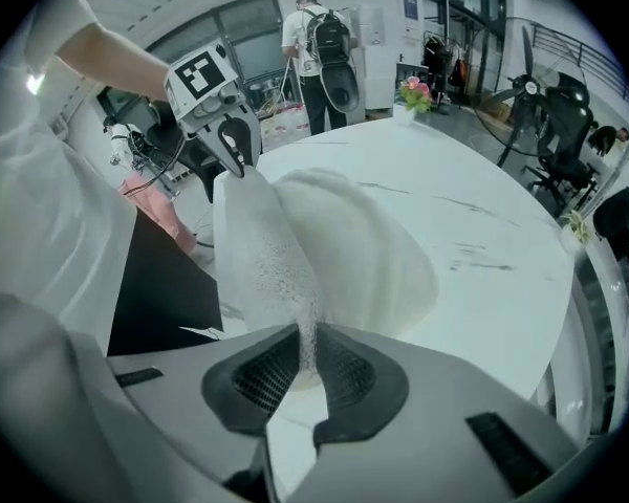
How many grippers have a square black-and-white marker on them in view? One
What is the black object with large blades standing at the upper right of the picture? A standing fan
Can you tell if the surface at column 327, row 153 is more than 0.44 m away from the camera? nope
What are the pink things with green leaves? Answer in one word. Flowers
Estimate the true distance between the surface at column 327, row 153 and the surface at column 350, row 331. ~0.374 m
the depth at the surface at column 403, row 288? ~0.164 m
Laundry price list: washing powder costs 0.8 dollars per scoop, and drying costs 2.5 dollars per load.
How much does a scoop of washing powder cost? 0.8 dollars
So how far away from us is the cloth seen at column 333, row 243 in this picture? ~0.206 m
